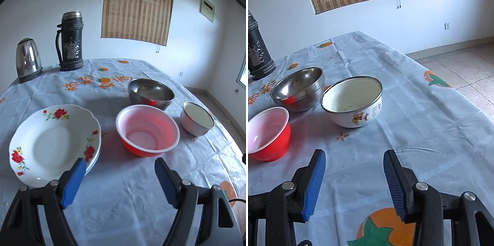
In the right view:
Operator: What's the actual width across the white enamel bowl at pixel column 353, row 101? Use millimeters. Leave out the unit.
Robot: 103
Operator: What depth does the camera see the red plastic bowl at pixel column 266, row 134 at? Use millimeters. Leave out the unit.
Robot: 310
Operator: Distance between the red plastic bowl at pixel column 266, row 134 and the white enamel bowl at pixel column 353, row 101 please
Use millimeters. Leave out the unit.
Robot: 193
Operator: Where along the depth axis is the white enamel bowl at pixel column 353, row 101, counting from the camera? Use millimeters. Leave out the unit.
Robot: 331
